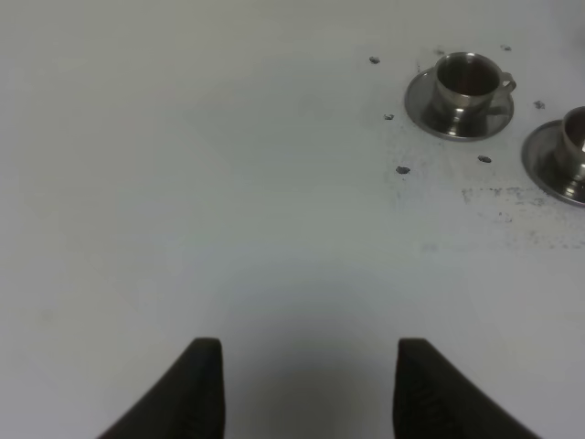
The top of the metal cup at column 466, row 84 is 1.8 in above the work surface.
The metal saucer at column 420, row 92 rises 0.7 in from the work surface.
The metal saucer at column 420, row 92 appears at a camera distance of 20.0 in.
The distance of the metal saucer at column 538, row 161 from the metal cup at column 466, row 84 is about 3.5 in.
